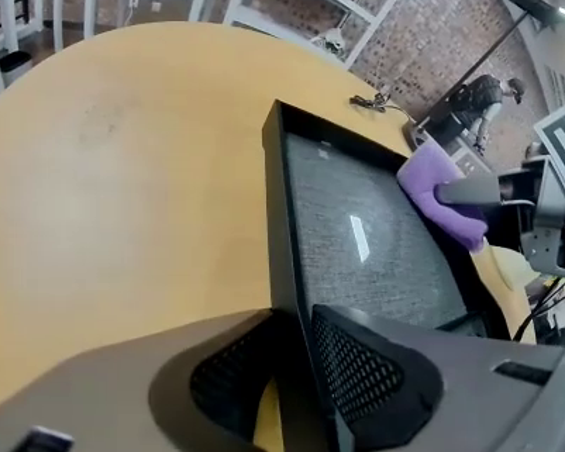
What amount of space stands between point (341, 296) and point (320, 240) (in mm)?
42

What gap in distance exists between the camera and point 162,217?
0.409ft

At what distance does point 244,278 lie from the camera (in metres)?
0.129

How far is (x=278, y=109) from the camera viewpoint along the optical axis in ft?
0.554

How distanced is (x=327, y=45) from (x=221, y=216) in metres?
1.776

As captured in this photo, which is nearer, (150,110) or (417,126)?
(150,110)

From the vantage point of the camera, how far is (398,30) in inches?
55.99

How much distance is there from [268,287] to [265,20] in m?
1.954

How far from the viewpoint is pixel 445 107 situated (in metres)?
1.750

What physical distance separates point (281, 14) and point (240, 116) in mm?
2111

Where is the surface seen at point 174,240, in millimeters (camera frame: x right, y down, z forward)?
(-65, 9, 122)

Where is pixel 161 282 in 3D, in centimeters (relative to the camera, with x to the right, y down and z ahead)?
(-6.5, 3.2, 10.8)

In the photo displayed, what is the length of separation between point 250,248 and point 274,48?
0.483 metres

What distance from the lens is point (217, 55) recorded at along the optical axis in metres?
0.265

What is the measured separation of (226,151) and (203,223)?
72mm

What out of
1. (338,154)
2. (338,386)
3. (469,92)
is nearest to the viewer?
(338,386)

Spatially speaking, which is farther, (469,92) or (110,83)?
(469,92)

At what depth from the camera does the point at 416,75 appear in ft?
5.990

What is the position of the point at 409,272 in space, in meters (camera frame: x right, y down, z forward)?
(0.110, 0.043, 0.168)

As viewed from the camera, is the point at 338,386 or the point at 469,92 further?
the point at 469,92

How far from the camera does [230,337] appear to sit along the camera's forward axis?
0.275 ft

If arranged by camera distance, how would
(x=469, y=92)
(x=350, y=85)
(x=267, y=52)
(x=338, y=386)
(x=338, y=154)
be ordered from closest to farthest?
(x=338, y=386) → (x=338, y=154) → (x=267, y=52) → (x=350, y=85) → (x=469, y=92)

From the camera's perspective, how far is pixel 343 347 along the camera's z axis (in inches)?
3.42
